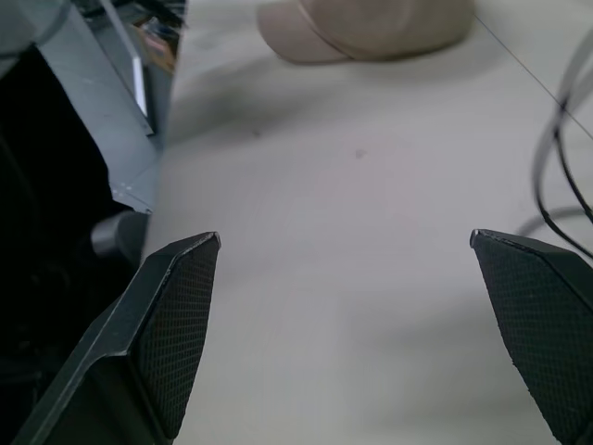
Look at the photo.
Calculate the distance from the surface at 489,22 to the cap at 370,27. (in millimeters) No need to be exact.
170mm.
Which has the lower depth value, the surface at 179,291 or the cap at 370,27?
The surface at 179,291.
Does the surface at 332,82 lie farther from the camera than the surface at 575,293?
Yes.
From the camera, how far is the surface at 547,322? (in millimeters) No need to be exact.
72mm.
If I'm looking through this camera, how far away is the surface at 273,55? (in millimeters) No need to be exact.
462mm.
Which is farther out, the surface at 164,168 or the surface at 489,22?
The surface at 489,22.
